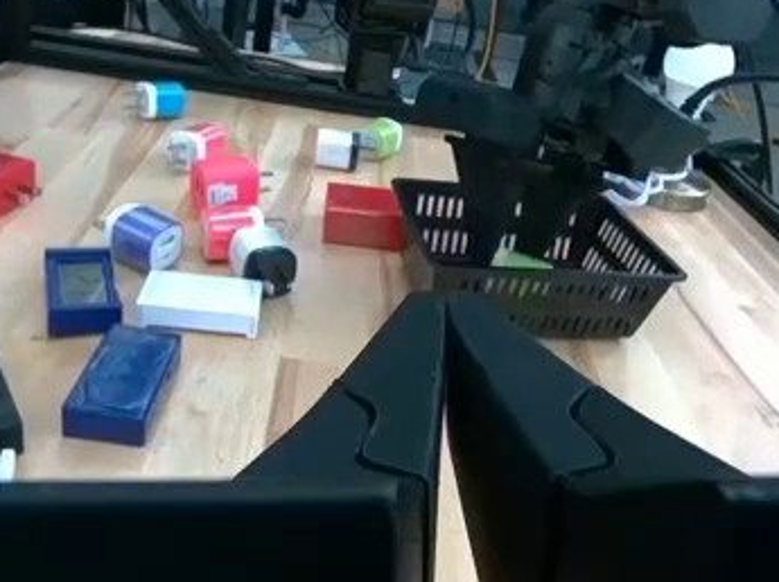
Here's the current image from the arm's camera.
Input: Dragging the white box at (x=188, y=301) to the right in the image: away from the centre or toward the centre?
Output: toward the centre
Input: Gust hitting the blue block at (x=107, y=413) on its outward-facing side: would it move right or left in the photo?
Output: right
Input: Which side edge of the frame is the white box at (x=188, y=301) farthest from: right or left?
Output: right
